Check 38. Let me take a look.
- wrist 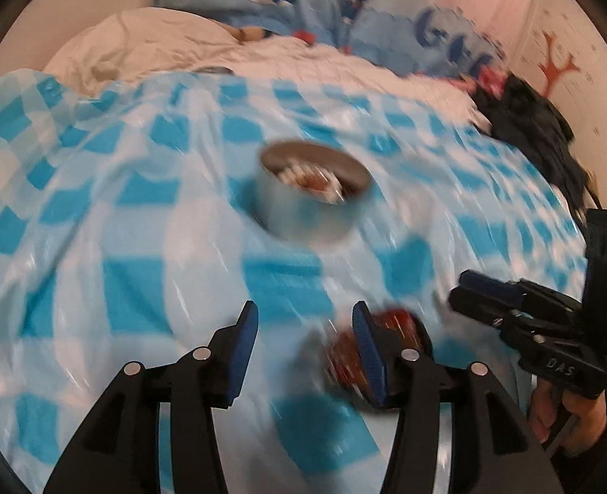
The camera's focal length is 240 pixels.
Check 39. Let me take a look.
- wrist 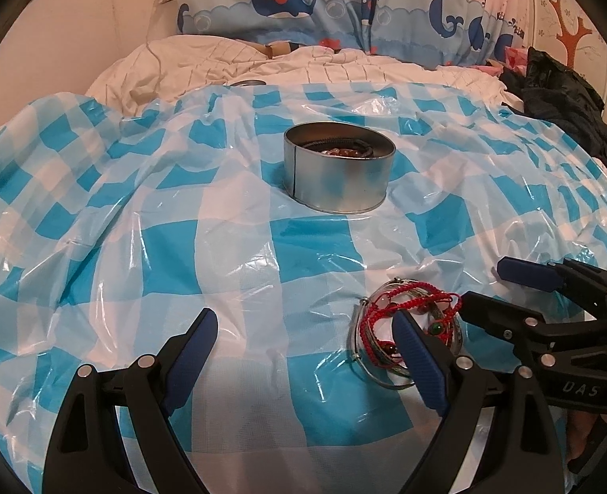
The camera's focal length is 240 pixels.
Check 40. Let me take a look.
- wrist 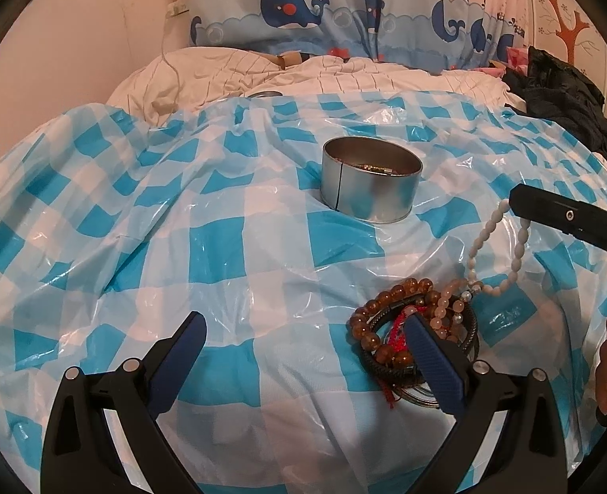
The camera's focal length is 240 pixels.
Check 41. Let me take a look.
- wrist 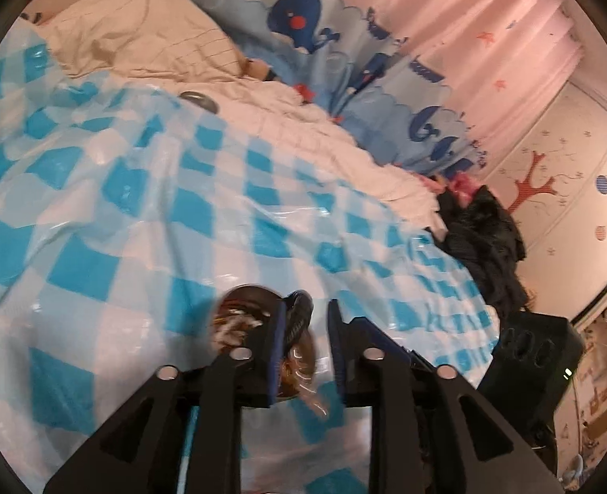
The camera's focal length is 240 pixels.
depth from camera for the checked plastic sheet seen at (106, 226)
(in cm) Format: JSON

{"value_cm": 17.2}

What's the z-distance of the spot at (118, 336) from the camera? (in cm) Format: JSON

{"value_cm": 12.3}

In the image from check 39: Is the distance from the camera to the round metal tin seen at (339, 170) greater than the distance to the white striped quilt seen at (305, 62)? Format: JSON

{"value": false}

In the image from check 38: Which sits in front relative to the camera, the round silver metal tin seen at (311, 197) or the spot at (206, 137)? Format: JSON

{"value": "round silver metal tin seen at (311, 197)"}

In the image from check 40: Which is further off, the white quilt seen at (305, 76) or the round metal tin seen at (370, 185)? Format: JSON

{"value": "white quilt"}

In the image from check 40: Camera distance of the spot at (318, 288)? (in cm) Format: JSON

{"value_cm": 18.0}

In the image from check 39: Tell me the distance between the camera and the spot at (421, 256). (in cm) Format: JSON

{"value_cm": 16.0}

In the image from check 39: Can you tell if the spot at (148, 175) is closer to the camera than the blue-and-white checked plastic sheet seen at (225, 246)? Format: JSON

{"value": false}

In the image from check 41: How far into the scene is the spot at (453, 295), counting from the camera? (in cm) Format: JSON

{"value_cm": 59.3}

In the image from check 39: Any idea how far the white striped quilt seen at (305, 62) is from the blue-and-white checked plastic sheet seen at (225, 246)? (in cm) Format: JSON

{"value_cm": 74.0}

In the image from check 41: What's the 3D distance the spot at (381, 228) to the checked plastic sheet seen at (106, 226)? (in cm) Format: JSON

{"value_cm": 49.1}

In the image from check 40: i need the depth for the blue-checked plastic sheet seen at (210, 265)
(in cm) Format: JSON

{"value_cm": 19.7}

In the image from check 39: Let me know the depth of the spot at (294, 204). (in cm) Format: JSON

{"value_cm": 19.3}

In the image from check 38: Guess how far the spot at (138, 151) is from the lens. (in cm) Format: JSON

{"value_cm": 18.8}

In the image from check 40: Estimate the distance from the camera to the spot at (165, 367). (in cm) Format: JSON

{"value_cm": 7.1}

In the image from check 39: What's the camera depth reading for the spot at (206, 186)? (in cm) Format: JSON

{"value_cm": 19.2}

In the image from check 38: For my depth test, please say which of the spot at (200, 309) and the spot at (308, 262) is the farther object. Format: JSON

{"value": "spot at (308, 262)"}

